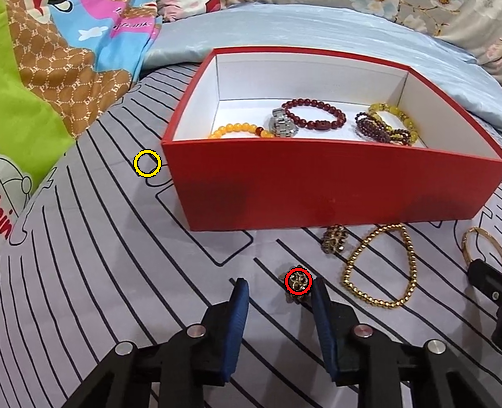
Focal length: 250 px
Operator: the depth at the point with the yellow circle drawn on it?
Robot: Its depth is about 0.197 metres.
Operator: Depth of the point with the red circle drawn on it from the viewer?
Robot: The point with the red circle drawn on it sits about 0.121 metres away.
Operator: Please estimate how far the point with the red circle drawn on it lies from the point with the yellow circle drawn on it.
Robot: The distance is about 0.155 metres.
